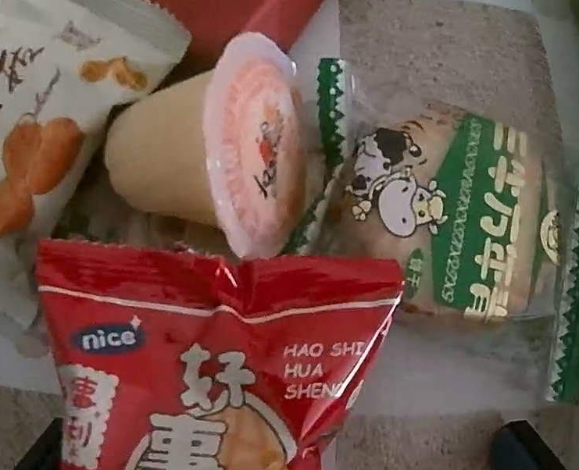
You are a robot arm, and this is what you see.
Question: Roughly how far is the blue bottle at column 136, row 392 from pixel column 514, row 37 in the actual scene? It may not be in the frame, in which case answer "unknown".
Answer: unknown

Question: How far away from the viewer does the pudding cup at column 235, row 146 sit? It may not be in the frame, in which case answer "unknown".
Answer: Close to 88 millimeters.

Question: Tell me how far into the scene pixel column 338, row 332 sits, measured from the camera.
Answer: That's 79 millimeters.

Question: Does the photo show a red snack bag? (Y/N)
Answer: Y

